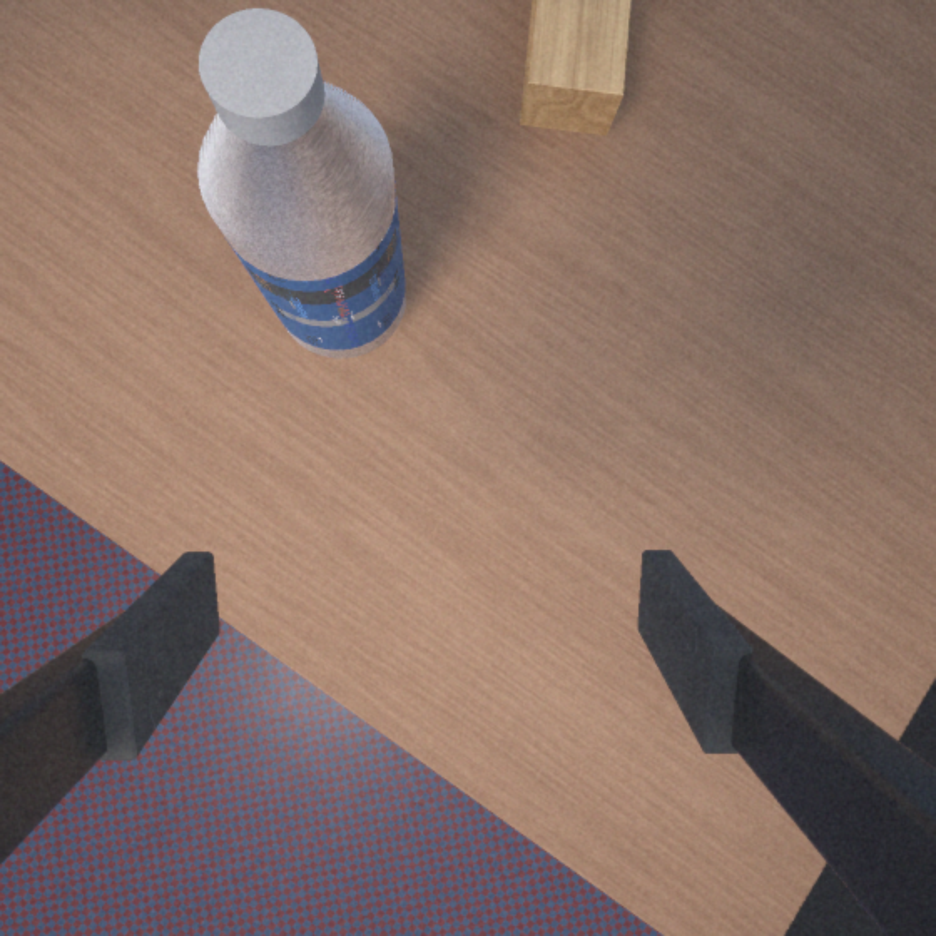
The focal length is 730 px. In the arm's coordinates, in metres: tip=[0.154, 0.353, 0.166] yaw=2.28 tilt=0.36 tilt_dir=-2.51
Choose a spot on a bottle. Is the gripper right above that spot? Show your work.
Bottle: at (301, 186)
Going straight down, the gripper lands at: (431, 570)
Offset right in the image ≈ -0.038 m
Offset up in the image ≈ 0.116 m
Image right, in the arm's axes = (cos(yaw), sin(yaw)) = (cos(2.28), sin(2.28)) = (-0.651, 0.759)
Image up, in the arm's axes = (-sin(yaw), cos(yaw)) = (-0.759, -0.651)
Move = offset right · image right + offset up · image up = -0.038 · (-0.651, 0.759) + 0.116 · (-0.759, -0.651) = (-0.063, -0.104) m
New position = tip + move = (0.154, 0.353) + (-0.063, -0.104) = (0.091, 0.249) m
Length of the move = √((-0.063)² + (-0.104)²) = 0.122 m
Lined up (within 0.02 m)? 0.122 ≥ 0.02, so no
